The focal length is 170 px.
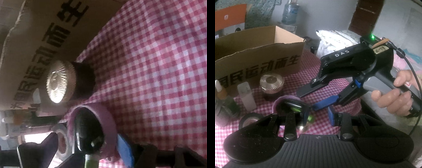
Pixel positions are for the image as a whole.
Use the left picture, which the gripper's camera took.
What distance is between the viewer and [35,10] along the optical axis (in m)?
0.15

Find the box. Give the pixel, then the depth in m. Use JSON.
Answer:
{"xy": [48, 16], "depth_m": 0.160}

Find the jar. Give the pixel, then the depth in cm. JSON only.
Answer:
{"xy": [62, 82], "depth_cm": 19.8}

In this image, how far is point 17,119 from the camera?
24.9 centimetres

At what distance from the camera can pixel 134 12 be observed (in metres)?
0.17

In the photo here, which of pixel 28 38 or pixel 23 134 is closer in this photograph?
pixel 28 38

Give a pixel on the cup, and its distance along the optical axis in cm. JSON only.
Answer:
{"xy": [109, 122], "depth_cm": 16.6}

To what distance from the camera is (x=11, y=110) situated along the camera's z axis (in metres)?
0.26

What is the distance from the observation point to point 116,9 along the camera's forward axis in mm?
188

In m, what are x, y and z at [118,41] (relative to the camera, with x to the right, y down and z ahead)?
(0.018, -0.049, 0.189)

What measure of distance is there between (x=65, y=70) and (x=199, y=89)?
145mm

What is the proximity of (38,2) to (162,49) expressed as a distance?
0.12 metres

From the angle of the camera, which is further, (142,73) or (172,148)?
(142,73)

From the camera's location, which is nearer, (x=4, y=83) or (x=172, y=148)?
(x=172, y=148)

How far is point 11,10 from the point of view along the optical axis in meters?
0.32

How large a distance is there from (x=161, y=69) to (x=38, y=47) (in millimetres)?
145

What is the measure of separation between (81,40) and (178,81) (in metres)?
0.14

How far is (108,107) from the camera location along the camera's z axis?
19.8 centimetres

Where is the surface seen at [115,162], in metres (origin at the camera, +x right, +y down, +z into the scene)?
(0.015, 0.091, 0.181)

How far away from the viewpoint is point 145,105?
16.0cm
